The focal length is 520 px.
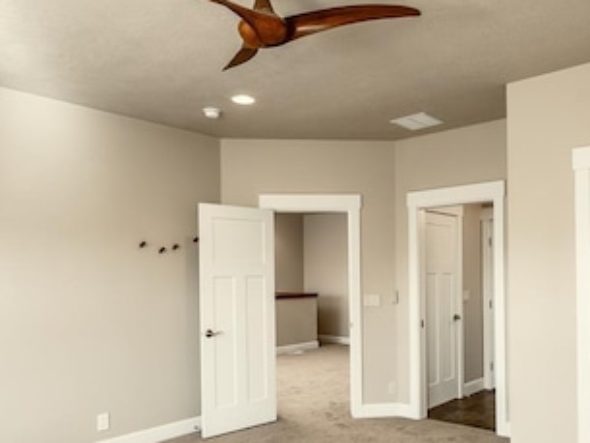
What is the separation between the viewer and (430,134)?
4.99 m

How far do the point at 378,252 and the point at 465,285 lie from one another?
1.36m

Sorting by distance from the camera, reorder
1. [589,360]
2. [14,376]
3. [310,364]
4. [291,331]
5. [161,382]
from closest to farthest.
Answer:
[589,360] → [14,376] → [161,382] → [310,364] → [291,331]

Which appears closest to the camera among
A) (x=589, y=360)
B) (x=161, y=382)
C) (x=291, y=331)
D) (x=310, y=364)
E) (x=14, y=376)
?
(x=589, y=360)

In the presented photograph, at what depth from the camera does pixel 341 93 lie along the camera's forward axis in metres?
3.91

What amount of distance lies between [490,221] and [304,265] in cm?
578

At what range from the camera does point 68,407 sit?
4.03m

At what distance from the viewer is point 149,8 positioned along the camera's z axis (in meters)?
2.83

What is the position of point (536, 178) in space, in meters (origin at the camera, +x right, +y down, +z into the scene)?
(1.64, -0.28, 3.42)

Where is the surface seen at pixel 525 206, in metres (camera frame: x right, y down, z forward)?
(1.58, -0.10, 3.46)

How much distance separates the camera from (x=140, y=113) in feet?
14.9

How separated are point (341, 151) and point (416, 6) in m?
2.58

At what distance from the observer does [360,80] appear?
3645mm

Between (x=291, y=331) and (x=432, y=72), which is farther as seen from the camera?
(x=291, y=331)

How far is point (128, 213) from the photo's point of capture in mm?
4564

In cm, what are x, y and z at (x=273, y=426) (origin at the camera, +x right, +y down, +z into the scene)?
(-18, 192, 475)

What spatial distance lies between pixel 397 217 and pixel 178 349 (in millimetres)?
2426

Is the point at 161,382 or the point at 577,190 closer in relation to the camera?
the point at 577,190

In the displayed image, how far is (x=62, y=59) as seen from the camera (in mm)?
3488

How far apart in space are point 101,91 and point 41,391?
86.6 inches

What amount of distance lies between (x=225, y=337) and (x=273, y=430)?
37.5 inches

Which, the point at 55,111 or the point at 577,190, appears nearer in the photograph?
the point at 577,190

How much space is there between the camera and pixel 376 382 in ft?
16.3
